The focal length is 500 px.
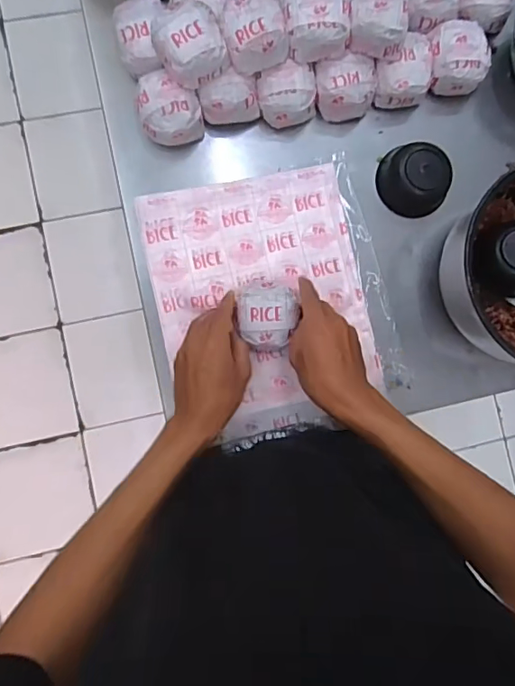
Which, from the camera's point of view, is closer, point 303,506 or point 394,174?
point 303,506

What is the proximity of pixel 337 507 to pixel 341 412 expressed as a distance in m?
0.10

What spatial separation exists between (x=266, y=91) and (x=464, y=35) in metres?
0.25

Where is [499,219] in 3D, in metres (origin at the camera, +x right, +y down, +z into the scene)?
(0.303, -0.156, 0.616)

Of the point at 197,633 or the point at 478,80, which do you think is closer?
the point at 197,633

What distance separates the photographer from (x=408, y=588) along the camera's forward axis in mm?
478

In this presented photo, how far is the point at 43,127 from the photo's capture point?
55.02 inches

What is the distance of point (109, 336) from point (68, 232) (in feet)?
1.04

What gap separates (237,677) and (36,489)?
1.09m

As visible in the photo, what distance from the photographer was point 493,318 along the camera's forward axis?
0.61 metres

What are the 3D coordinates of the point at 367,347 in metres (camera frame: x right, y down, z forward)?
(0.137, 0.004, 0.624)

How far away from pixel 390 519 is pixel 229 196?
15.86 inches

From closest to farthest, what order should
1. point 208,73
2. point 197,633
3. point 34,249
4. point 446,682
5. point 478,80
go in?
point 446,682 < point 197,633 < point 208,73 < point 478,80 < point 34,249

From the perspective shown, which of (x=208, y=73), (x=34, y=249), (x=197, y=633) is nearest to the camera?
(x=197, y=633)

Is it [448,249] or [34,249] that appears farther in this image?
[34,249]

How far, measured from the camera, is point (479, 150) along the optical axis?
0.67 metres

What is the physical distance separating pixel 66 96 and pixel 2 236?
16.98 inches

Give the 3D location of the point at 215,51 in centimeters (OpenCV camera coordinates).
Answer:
(-4.6, -31.7, 52.8)

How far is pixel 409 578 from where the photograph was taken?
1.575 feet

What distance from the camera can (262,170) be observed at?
64.8cm

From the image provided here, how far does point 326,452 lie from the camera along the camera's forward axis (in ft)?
1.76

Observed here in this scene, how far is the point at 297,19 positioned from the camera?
533 mm

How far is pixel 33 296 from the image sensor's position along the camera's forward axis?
1.40m
